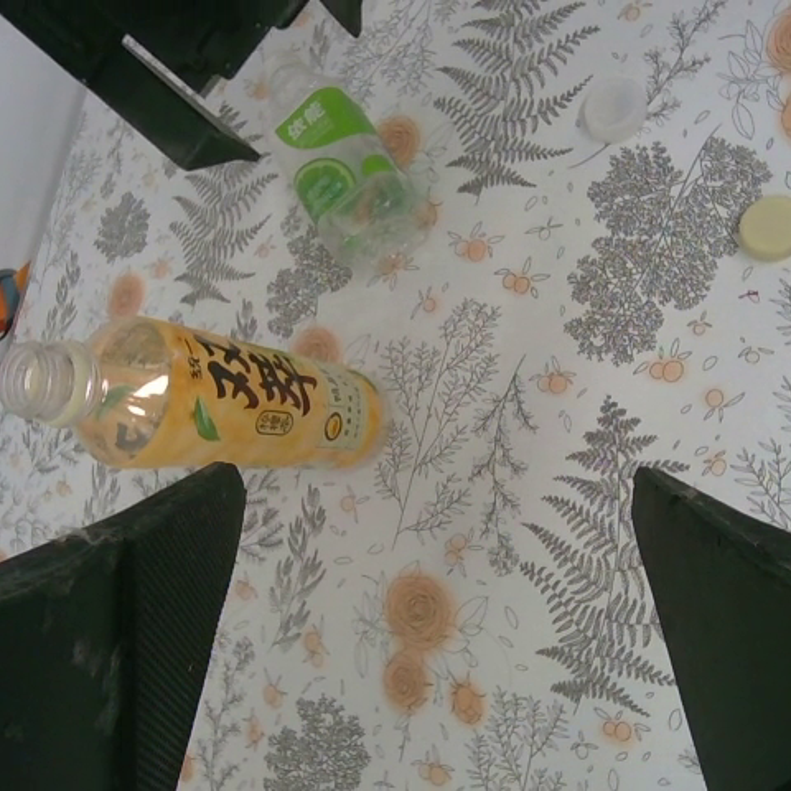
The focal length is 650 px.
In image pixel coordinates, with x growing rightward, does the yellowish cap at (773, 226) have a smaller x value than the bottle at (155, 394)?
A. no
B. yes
A.
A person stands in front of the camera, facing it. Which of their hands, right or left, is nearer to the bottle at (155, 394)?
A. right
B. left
A.
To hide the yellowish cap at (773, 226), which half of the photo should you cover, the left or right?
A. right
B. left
A.
